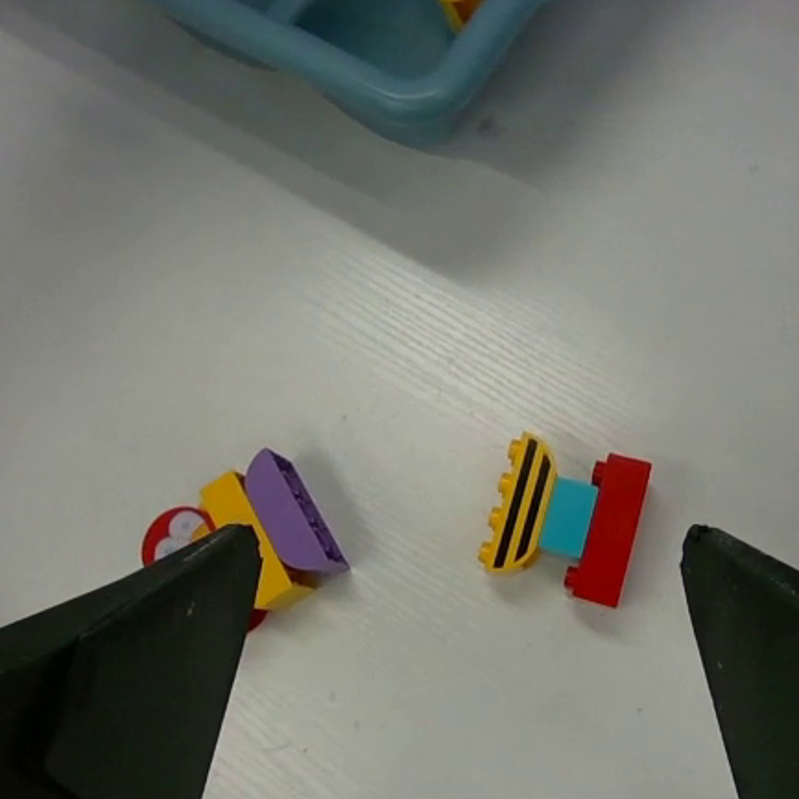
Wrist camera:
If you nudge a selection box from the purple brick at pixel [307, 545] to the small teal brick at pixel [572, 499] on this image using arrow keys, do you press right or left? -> Right.
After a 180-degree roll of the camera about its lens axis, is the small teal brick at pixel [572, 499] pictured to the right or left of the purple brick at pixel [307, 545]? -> Left.
